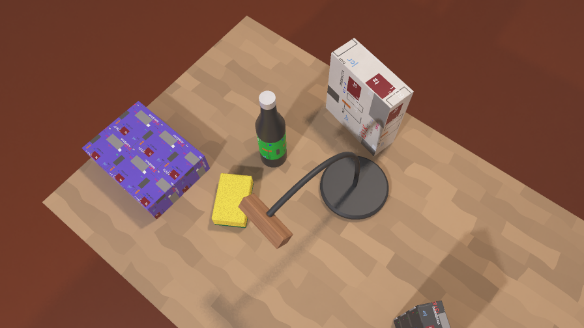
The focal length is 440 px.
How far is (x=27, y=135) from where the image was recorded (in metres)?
2.047

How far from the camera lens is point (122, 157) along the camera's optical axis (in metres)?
0.927

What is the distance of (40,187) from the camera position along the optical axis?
6.337 ft

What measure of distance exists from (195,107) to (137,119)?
14.6cm

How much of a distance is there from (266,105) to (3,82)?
78.24 inches

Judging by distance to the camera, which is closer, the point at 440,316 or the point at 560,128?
the point at 440,316

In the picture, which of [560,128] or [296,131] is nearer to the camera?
[296,131]

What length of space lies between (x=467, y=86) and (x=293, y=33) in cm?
90.8

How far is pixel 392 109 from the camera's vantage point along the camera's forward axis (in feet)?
2.716

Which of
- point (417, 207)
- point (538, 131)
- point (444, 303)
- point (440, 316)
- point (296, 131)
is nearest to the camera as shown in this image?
point (440, 316)

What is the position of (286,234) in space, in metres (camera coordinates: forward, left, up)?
(0.645, 0.008, -0.104)

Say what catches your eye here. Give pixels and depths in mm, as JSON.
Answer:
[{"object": "bottle", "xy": [270, 131], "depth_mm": 850}, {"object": "box", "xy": [147, 159], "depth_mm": 925}, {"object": "sponge", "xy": [231, 200], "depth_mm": 912}]

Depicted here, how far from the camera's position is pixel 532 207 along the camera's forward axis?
3.070 feet

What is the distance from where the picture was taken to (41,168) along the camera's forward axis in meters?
1.973

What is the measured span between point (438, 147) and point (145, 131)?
0.656 metres

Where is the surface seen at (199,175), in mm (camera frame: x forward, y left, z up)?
(966, 202, -25)

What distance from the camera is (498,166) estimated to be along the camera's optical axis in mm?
1945

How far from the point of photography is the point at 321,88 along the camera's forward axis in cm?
107.6
